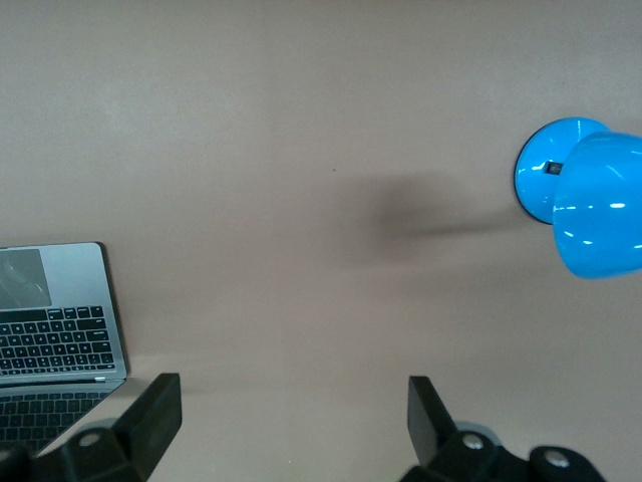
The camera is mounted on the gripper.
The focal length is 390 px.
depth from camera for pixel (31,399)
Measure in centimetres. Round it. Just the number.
53
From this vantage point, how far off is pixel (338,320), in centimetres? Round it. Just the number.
56
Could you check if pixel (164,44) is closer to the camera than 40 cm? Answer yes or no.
No
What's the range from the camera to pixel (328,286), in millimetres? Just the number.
552
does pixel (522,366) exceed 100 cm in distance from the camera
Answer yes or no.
No
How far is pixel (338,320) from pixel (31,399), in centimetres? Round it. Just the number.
44
